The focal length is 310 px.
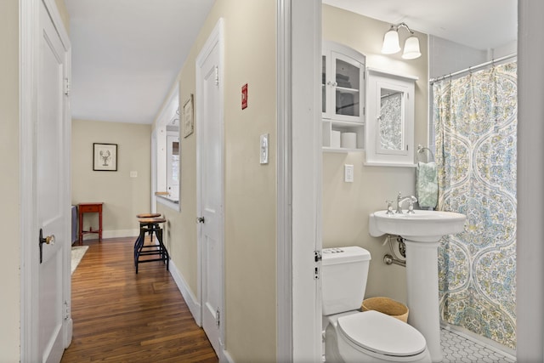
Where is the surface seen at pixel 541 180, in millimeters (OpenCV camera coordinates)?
(364, -1, 415)

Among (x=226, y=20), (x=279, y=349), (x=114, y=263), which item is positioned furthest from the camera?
(x=114, y=263)

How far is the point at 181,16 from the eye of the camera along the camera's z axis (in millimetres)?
2275

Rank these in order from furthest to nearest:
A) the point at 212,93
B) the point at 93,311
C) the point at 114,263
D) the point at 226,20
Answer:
the point at 114,263 > the point at 93,311 > the point at 212,93 > the point at 226,20

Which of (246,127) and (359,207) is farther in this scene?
(359,207)

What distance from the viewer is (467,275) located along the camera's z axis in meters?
2.27

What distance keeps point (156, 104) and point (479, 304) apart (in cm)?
467

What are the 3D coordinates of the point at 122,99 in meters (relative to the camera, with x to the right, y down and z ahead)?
(-2.18, -1.19, 4.48)

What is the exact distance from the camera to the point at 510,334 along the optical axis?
2.02m

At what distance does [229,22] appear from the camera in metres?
1.78

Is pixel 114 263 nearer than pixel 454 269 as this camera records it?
No

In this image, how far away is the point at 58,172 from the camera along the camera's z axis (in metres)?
1.91

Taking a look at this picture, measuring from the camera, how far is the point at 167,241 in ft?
14.0

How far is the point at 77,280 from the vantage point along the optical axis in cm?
342

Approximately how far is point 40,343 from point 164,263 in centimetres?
270

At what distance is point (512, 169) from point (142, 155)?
617 centimetres

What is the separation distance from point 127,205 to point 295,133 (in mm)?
6047

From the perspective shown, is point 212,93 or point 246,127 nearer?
point 246,127

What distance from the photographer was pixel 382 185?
93.5 inches

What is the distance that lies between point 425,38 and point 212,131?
191 cm

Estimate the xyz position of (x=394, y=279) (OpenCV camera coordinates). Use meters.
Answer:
(0.95, 0.76, 2.38)

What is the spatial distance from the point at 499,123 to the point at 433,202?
2.35 feet

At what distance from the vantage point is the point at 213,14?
2.12 meters
